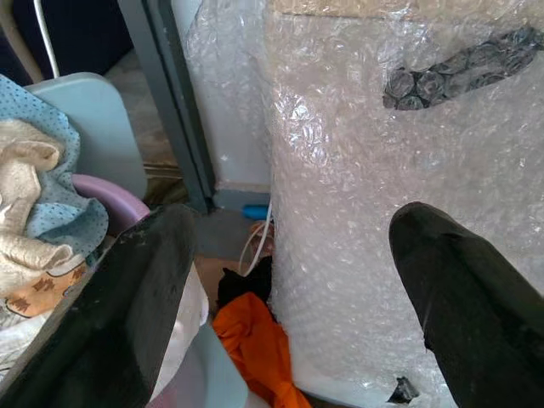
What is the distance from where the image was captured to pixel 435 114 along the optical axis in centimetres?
14.3

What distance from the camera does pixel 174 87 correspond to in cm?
74.8

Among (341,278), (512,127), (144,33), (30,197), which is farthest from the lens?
(144,33)

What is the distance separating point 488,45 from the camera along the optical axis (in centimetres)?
12.3

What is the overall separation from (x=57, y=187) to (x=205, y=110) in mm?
563

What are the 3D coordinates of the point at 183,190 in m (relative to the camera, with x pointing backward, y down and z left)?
(-1.036, -0.034, 0.285)

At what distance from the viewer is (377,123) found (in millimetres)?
154

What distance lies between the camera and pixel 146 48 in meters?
0.676

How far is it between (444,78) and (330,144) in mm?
57

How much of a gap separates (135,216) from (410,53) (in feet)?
0.874

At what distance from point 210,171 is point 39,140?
0.579 m

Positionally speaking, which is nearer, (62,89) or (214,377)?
(62,89)

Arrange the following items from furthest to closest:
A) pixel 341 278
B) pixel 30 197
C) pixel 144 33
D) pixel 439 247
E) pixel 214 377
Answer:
1. pixel 144 33
2. pixel 214 377
3. pixel 30 197
4. pixel 341 278
5. pixel 439 247

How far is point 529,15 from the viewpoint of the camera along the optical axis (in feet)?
0.379

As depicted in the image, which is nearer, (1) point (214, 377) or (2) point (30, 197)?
(2) point (30, 197)

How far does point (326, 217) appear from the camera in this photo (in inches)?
7.94

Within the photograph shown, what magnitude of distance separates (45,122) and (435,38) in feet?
1.291

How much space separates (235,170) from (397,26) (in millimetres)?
830

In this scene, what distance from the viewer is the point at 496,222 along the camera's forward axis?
0.168 metres

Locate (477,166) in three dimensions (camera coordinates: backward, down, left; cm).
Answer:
(-15.3, -1.6, -9.1)

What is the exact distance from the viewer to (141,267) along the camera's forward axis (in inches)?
2.59

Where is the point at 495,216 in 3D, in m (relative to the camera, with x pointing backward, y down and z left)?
(-0.166, 0.007, -0.107)
